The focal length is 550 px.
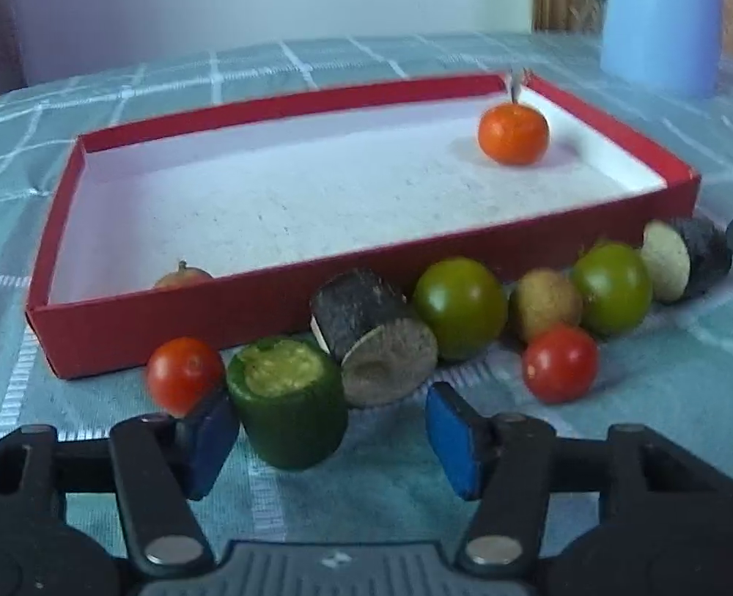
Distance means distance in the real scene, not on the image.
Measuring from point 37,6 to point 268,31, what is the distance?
0.593 metres

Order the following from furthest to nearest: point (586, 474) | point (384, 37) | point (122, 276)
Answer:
point (384, 37) → point (122, 276) → point (586, 474)

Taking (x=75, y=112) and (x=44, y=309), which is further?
(x=75, y=112)

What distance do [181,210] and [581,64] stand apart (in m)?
0.515

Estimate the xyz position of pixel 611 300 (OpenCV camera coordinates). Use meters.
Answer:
(0.091, 0.002, 0.188)

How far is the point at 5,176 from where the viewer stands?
13.16 inches

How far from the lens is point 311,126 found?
348 mm

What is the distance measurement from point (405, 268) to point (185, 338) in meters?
0.080

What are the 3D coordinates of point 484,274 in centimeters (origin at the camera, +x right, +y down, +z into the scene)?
(4.1, -0.8, 18.6)

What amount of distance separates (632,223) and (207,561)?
0.771 feet

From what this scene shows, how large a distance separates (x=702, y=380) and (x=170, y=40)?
124.2 cm

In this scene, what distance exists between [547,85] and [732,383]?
0.872 feet

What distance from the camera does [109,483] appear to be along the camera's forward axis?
90 millimetres

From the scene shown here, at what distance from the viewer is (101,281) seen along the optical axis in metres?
0.229

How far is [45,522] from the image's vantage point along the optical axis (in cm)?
6.0

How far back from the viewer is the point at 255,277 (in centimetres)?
17.9

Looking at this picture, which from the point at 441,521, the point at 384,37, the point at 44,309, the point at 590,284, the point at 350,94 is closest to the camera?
the point at 441,521

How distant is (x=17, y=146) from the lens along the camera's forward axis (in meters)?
0.381

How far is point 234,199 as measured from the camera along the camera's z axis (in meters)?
0.287

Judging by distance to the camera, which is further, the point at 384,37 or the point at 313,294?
the point at 384,37

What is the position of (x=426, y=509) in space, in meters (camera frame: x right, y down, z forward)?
(0.017, 0.058, 0.142)

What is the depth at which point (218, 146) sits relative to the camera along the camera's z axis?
0.332 meters

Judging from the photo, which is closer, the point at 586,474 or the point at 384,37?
the point at 586,474
